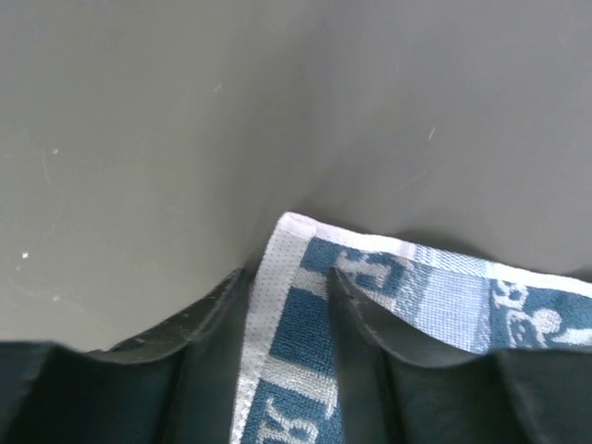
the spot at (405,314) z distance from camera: 15 cm
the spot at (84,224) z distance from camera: 14 cm
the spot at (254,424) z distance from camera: 15 cm
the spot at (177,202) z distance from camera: 14 cm
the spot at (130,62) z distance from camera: 12 cm
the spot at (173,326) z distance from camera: 9 cm
